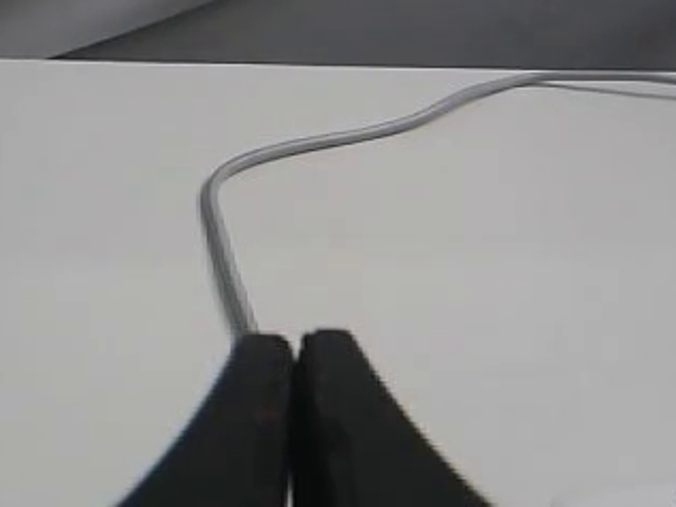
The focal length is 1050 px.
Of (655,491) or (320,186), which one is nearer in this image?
(655,491)

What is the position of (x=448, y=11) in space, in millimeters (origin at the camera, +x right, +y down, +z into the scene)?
(112, -245, 1051)

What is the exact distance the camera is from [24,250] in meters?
0.506

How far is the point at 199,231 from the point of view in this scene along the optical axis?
0.539 m

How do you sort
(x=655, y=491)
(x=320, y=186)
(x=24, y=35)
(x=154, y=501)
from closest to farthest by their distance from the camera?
(x=154, y=501)
(x=655, y=491)
(x=320, y=186)
(x=24, y=35)

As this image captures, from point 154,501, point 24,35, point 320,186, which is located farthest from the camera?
point 24,35

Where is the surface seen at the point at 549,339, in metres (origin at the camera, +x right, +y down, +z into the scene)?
(0.097, 0.039, 0.494)

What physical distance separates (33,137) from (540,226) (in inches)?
11.63

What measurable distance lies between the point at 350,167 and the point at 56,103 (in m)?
0.190

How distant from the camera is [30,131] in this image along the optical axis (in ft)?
2.007

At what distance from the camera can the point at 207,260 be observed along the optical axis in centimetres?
51.8

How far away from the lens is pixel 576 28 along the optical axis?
1106 millimetres

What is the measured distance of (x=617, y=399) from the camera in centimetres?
46.3

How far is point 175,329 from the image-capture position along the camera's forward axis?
469 mm

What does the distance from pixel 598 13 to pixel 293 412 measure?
3.518 feet

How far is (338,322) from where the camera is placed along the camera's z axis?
48.6cm

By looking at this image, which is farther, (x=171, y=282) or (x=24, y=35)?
(x=24, y=35)

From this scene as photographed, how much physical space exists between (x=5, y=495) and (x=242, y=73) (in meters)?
0.401

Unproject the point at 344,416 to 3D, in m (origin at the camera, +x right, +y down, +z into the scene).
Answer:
(0.001, 0.015, 0.097)

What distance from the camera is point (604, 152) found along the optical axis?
0.678 meters

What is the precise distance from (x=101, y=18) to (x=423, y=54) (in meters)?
0.332

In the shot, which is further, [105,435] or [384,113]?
[384,113]

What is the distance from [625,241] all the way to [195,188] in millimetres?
237
